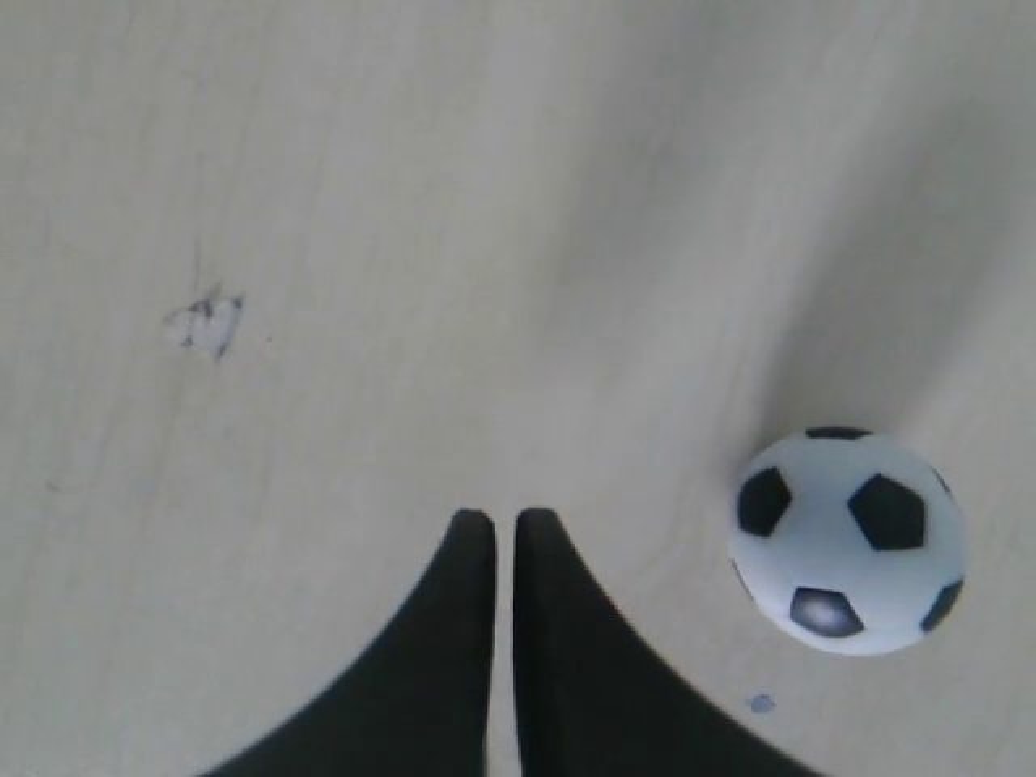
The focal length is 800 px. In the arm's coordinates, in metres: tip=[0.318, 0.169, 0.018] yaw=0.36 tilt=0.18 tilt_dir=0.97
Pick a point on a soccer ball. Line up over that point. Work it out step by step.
Soccer ball: pixel (847, 533)
Where the gripper would land: (491, 500)
Error right in the picture ≈ 0.046 m
Error up in the picture ≈ 0.008 m, after correcting for the viewing angle (in raw pixels, the point is below the landing spot)
Picture right, in the arm's axes = (cos(yaw), sin(yaw)) = (cos(0.36), sin(0.36)) = (0.936, 0.352)
Picture up, in the arm's axes = (-sin(yaw), cos(yaw)) = (-0.352, 0.936)
Move = error right * picture right + error up * picture up = 0.046 * (0.936, 0.352) + 0.008 * (-0.352, 0.936) = (0.040, 0.024) m
Target = tip + move = (0.318, 0.169) + (0.040, 0.024) = (0.358, 0.193) m
Length of the move = sqrt(0.040^2 + 0.024^2) = 0.047 m
Already lined up (within 0.02 m)? 0.047 >= 0.02, so no
